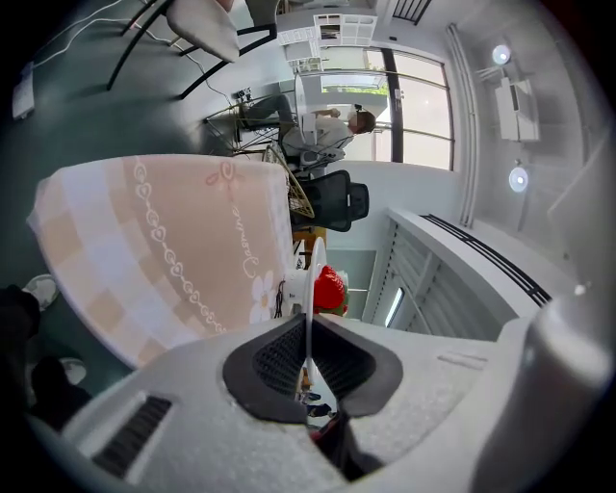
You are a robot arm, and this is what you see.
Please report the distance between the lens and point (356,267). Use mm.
I'd say 4538 millimetres.

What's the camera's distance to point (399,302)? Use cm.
I'd estimate 260.7 centimetres.

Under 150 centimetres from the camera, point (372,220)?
no

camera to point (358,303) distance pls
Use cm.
I'd estimate 523.3 centimetres.

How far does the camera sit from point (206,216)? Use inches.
Approximately 7.7 inches.

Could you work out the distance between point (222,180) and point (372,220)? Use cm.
Roughly 404.6 centimetres.

